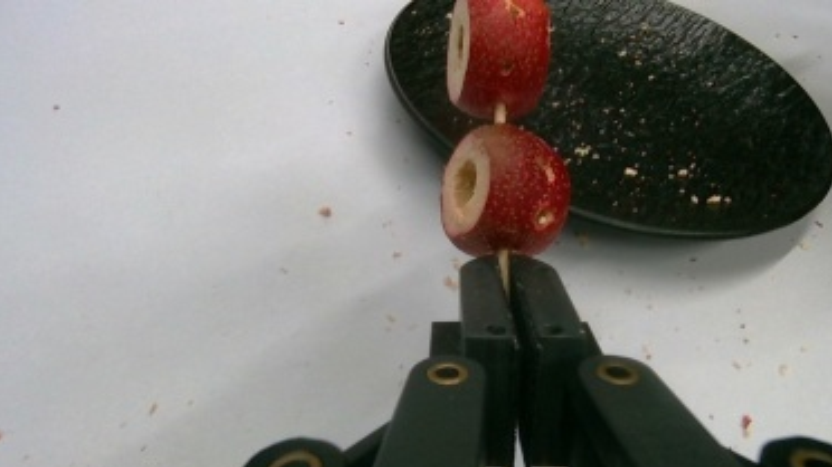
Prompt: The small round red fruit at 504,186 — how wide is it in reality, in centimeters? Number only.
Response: 2.6

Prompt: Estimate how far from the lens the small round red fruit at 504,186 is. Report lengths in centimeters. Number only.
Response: 8.4

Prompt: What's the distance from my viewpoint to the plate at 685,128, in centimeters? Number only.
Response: 23.1

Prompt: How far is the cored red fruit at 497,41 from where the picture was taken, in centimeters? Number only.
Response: 9.0

